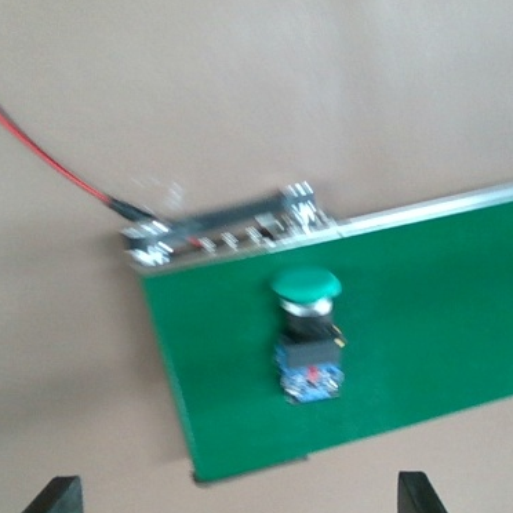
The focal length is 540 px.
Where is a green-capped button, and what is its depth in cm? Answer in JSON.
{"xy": [302, 284], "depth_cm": 32.8}
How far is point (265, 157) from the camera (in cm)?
37.8
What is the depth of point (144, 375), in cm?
40.6
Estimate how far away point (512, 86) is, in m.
0.40
